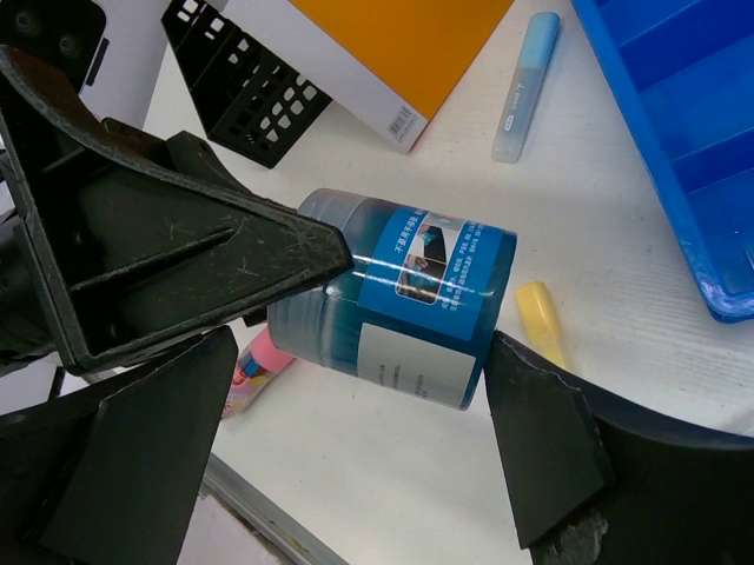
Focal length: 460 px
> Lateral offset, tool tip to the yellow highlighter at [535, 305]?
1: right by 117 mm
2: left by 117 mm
1
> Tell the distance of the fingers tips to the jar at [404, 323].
22 mm.
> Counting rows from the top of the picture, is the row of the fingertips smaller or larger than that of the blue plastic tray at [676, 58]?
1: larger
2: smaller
1
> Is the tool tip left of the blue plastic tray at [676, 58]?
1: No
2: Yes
2
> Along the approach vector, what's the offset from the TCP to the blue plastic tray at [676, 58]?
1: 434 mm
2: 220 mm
2
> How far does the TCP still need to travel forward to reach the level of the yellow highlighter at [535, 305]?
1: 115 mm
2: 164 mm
1
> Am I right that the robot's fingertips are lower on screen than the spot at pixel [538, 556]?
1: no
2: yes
1
